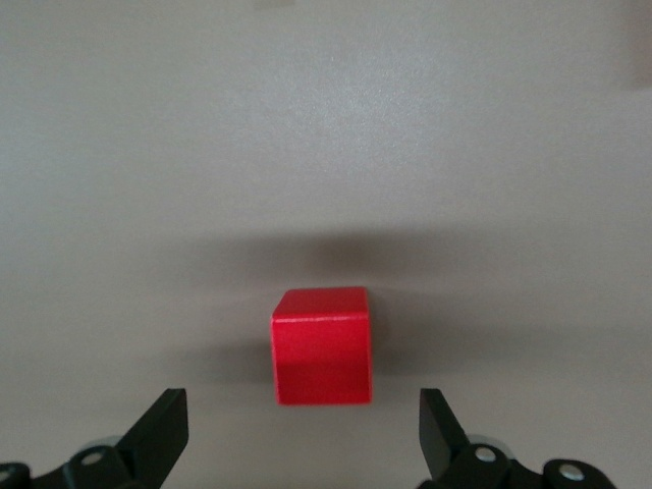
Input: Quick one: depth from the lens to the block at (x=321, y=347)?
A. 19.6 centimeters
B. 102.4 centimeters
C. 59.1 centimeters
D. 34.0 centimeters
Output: A
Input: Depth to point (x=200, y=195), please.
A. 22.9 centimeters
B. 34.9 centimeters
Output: A
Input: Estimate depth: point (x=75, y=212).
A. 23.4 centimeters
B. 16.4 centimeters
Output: A
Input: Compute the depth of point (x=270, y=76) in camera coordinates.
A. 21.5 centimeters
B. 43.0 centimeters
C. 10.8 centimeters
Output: A
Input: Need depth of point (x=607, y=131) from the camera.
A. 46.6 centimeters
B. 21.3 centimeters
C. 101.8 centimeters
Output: B
